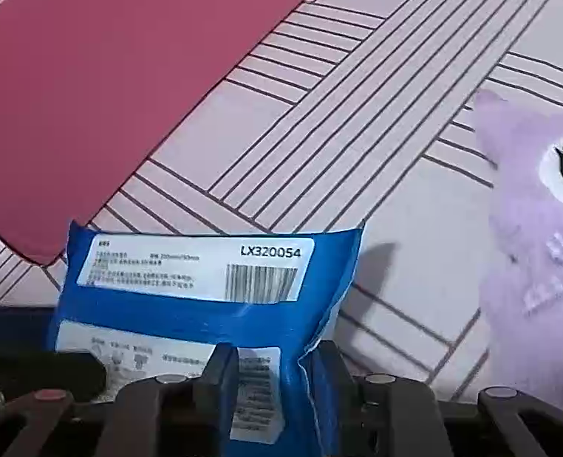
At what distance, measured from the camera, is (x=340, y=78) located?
24.6cm

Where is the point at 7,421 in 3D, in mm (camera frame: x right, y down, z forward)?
(-49, 35, 86)

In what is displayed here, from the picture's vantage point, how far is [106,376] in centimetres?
16.9

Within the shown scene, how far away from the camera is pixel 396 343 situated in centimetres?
16.1

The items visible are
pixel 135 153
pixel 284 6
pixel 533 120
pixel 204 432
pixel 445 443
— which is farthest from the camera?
pixel 284 6

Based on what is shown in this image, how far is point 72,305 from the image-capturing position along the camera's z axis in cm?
18.7

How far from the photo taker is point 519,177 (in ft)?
0.480

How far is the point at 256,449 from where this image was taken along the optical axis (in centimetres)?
14.6

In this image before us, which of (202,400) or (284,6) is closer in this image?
(202,400)

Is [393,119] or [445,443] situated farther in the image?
[393,119]

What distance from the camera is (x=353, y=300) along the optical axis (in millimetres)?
175

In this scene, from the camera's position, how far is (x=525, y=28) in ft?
0.746

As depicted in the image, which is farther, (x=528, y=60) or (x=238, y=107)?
(x=238, y=107)

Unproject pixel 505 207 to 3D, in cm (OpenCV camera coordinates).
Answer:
(6.4, -0.6, 14.8)

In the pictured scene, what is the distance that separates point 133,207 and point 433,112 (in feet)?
0.446

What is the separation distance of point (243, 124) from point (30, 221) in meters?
0.106

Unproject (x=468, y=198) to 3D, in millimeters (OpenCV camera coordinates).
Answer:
(65, -10, 184)

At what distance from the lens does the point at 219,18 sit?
0.263 meters

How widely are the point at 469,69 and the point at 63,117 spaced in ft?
0.577

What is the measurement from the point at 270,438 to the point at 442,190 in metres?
0.104

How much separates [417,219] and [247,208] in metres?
0.068

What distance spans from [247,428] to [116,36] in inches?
6.74

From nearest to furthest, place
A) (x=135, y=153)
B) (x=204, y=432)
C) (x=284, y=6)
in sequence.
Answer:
(x=204, y=432) → (x=135, y=153) → (x=284, y=6)
